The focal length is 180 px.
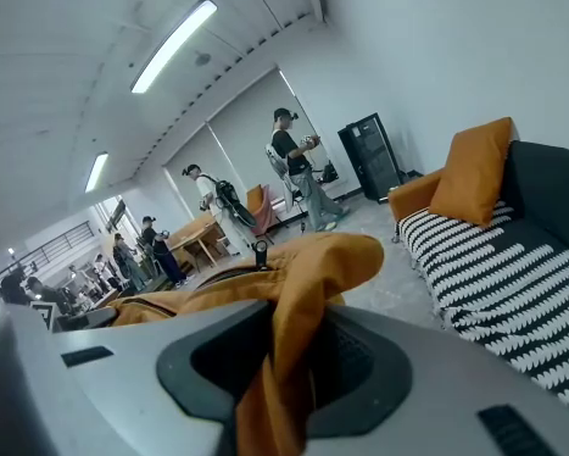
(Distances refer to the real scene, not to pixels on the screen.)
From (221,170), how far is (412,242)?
350.2cm

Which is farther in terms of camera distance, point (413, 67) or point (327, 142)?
point (327, 142)

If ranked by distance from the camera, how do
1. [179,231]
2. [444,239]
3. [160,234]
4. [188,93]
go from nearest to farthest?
[444,239]
[188,93]
[160,234]
[179,231]

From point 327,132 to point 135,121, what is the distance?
3089 mm

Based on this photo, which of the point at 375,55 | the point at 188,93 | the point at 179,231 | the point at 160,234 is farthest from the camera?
the point at 179,231

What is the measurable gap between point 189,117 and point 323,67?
2587 mm

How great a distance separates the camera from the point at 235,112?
2877mm

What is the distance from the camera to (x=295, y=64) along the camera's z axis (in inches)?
85.22

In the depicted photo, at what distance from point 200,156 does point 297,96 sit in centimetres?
228.6

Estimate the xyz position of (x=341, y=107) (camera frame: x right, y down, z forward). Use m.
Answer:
(0.825, -1.721, 2.286)

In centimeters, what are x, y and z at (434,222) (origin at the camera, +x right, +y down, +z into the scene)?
(77.7, -1.4, 80.6)

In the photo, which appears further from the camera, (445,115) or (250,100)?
(250,100)

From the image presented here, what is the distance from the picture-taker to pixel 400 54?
3.186ft

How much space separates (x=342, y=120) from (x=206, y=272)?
3.519 metres

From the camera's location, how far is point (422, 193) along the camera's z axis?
3.109 feet

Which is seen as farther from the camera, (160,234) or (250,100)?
(160,234)

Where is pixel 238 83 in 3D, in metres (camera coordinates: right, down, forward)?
(-0.791, -2.371, 2.514)

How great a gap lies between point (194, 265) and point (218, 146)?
98.40 inches

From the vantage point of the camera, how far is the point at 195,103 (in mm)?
2828

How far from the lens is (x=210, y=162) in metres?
3.496

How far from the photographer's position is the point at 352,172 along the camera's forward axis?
8.823 ft

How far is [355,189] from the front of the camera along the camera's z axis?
280.5cm

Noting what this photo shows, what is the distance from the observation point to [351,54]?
6.104 ft
